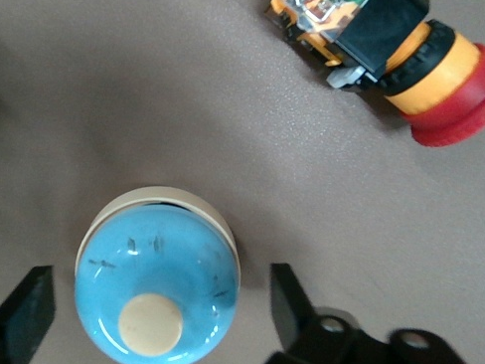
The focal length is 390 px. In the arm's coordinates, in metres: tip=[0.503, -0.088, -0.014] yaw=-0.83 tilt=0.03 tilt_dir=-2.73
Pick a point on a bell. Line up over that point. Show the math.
Bell: at (157, 285)
Going straight down, the gripper lands at: (161, 272)
Gap right in the image ≈ 0.002 m
Gap up in the image ≈ 0.017 m, after correcting for the viewing angle (in raw pixels, the point is below the landing spot)
Image right, in the arm's axes = (cos(yaw), sin(yaw)) = (cos(-0.83), sin(-0.83)) = (0.675, -0.738)
Image up, in the arm's axes = (-sin(yaw), cos(yaw)) = (0.738, 0.675)
Move = gap right × image right + gap up × image up = 0.002 × (0.675, -0.738) + 0.017 × (0.738, 0.675) = (0.014, 0.010) m
Goal = tip + move = (0.503, -0.088) + (0.014, 0.010) = (0.517, -0.078) m
Length of the move = √(0.014² + 0.010²) = 0.017 m
Lined up before moving (within 0.02 m)? 0.017 < 0.02, so yes
